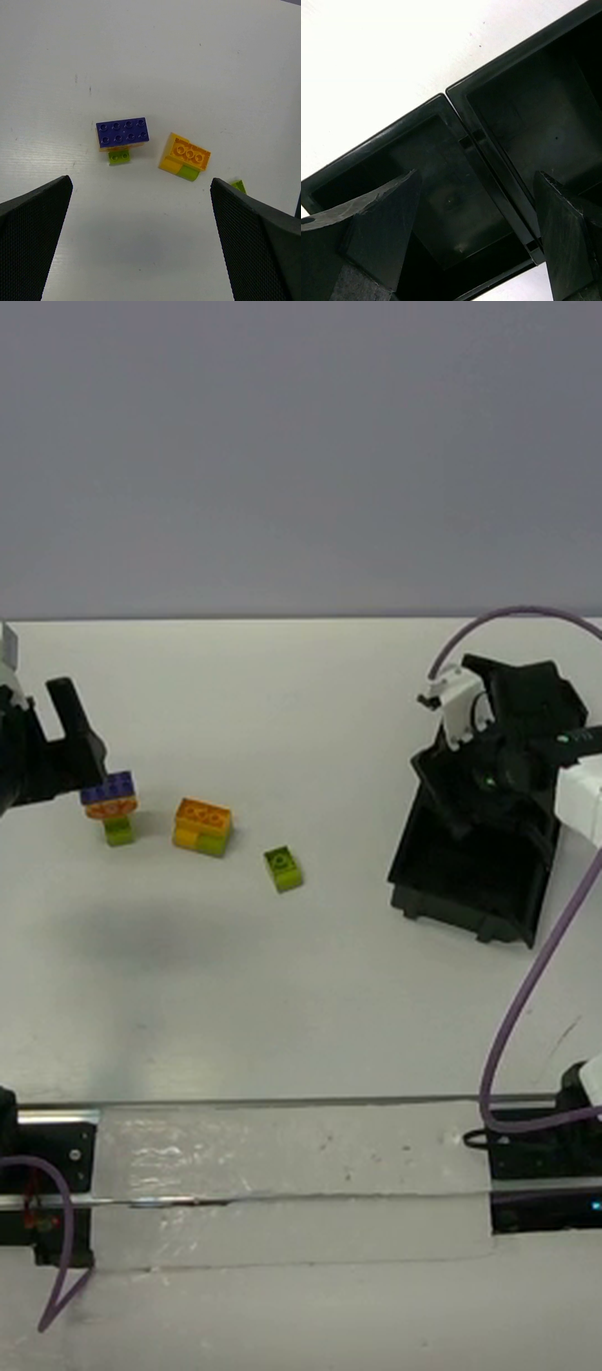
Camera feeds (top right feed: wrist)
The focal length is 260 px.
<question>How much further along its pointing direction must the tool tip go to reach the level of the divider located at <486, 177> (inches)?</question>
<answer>about 0.4 inches</answer>
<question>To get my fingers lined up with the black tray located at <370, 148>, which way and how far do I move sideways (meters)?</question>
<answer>0.067 meters to the left</answer>
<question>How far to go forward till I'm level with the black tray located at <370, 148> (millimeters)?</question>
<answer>about 18 millimeters</answer>
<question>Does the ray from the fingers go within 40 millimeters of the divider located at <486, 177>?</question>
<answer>yes</answer>
